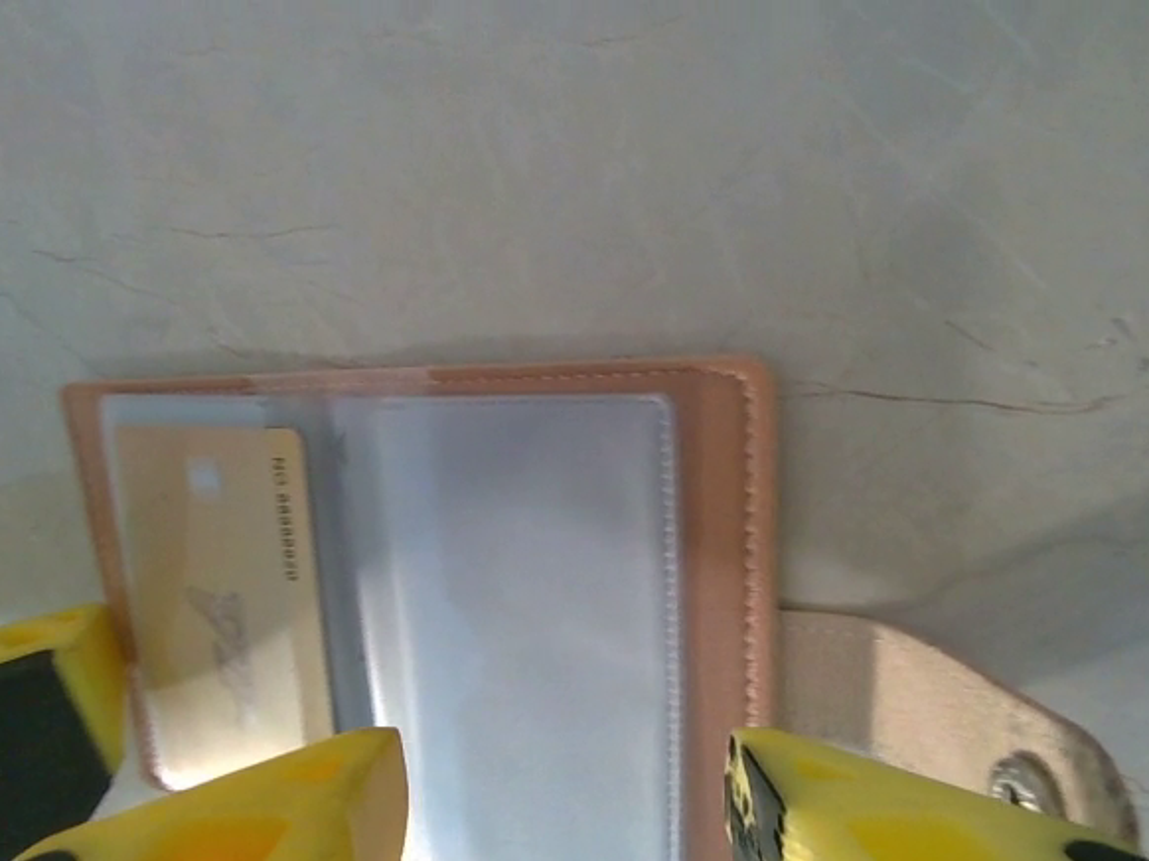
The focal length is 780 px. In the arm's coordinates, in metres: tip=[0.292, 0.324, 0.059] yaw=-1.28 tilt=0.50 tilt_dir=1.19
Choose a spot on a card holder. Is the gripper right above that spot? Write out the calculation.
Card holder: at (522, 632)
Spot straight below the gripper: (665, 641)
Error right in the image: about -0.028 m
Error up in the image: about -0.002 m
Image right, in the arm's axes = (cos(yaw), sin(yaw)) = (cos(-1.28), sin(-1.28)) = (0.287, -0.958)
Image up, in the arm's axes = (-sin(yaw), cos(yaw)) = (0.958, 0.287)
Move = error right * image right + error up * image up = -0.028 * (0.287, -0.958) + (-0.002) * (0.958, 0.287) = (-0.010, 0.026) m
Target = tip + move = (0.292, 0.324) + (-0.010, 0.026) = (0.282, 0.350) m
Length of the move = sqrt((-0.010)^2 + 0.026^2) = 0.028 m
Lined up (within 0.02 m)? 0.028 >= 0.02, so no
